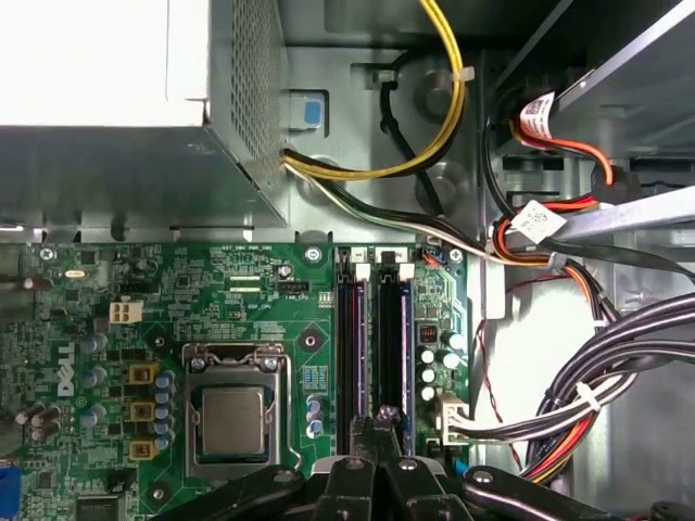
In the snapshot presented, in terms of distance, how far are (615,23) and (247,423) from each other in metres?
0.215

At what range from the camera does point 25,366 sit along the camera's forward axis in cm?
21.1

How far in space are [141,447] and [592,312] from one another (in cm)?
21.9

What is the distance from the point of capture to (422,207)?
23.1 cm

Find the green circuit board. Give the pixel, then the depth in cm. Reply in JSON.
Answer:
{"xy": [141, 326], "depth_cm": 21.4}

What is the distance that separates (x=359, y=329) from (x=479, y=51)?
16.2 centimetres

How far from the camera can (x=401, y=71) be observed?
23.4 centimetres

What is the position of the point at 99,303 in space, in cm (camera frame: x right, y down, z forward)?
(-12.3, 1.8, 21.3)

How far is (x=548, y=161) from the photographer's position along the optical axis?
9.01 inches

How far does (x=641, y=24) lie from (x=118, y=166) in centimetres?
14.8

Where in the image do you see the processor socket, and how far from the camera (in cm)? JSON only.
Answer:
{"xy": [235, 418], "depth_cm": 20.8}

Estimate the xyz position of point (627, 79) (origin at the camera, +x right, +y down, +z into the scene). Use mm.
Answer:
(92, -61, 140)

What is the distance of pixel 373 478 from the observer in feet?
0.319

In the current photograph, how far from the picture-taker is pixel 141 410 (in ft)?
0.676

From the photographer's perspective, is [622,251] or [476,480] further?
[622,251]

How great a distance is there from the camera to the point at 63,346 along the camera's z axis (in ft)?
0.695

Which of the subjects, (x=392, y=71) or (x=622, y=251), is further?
(x=392, y=71)

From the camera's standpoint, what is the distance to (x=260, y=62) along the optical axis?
0.448 feet

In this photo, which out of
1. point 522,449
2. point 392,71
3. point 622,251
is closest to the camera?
point 622,251
